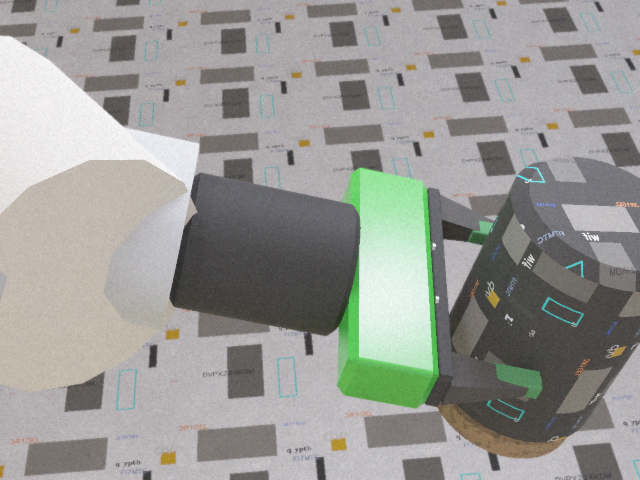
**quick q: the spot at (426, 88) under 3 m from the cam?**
Yes

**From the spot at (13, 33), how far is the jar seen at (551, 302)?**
Roughly 2.379 m

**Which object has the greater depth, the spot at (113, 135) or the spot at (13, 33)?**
The spot at (13, 33)

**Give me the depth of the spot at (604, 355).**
Roughly 0.463 m

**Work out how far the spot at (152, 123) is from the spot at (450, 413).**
Roughly 1.871 m

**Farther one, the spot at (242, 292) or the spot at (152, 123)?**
The spot at (152, 123)

